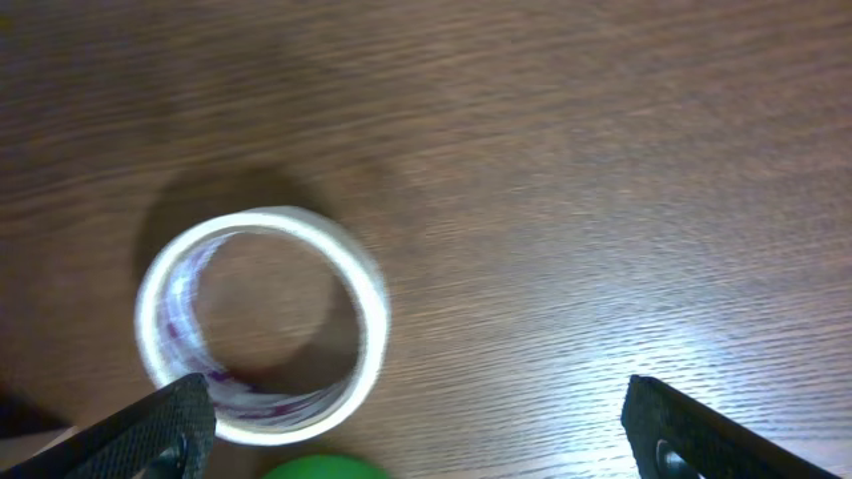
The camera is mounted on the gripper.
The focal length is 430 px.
What's the depth of the pale tape roll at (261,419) in this frame? Use a full sentence. The distance from the camera to the pale tape roll is 176 millimetres.
The pale tape roll - up or down from the gripper axis in the wrist image? Use a full sentence. For the fingers to point right at the pale tape roll, the wrist-cam view says move down.
Must the end effector translate rightward to align with the pale tape roll? No.
